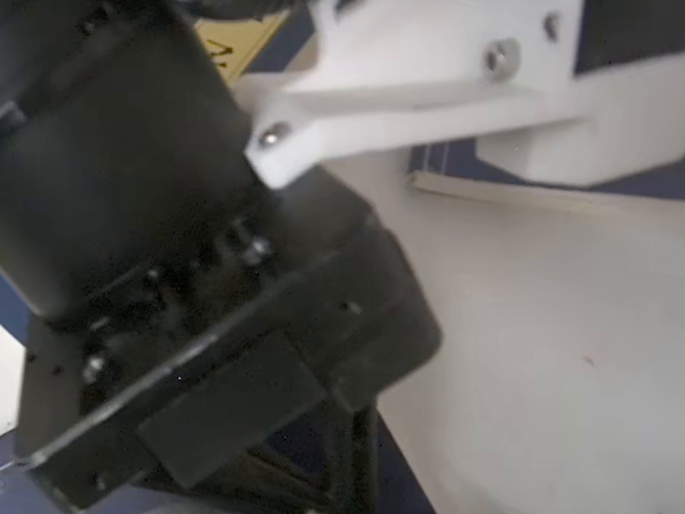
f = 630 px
Q: need distance the point at x=19, y=363 to the point at x=216, y=257
(in centimeters) Number only.
A: 12.9
Q: need distance the point at x=240, y=352 to the point at x=171, y=449
(in centimeters) Number only.
A: 2.1
Q: need distance the point at x=661, y=354 to the point at x=393, y=475
(in centimeters) Number only.
A: 8.4
Q: Compare the depth of the point at x=19, y=363 and the point at x=240, y=352; which is closer to the camera?
A: point at x=240, y=352
Q: how far away is the point at x=661, y=354 from the camera in this shot
(in centimeters) Number only.
A: 22.2
